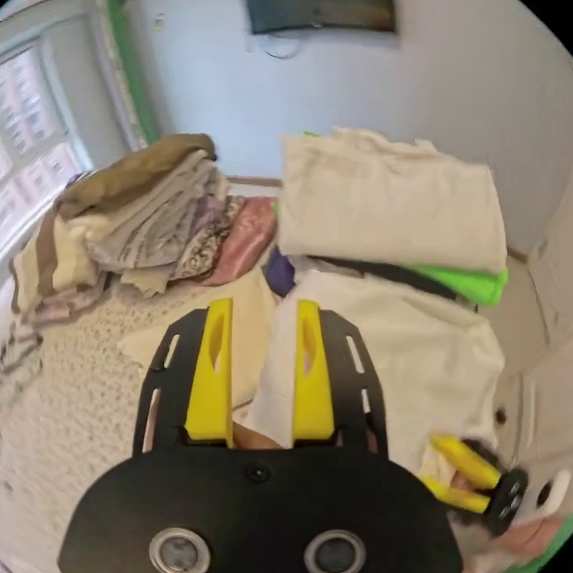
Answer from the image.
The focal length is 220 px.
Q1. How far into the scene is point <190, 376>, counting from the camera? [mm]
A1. 71

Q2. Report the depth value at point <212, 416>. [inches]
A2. 2.3

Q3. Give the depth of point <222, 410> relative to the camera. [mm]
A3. 62

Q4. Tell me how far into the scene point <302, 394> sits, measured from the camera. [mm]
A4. 70

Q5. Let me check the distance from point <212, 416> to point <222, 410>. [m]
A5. 0.004

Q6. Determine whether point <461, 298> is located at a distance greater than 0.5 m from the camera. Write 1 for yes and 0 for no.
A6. 0

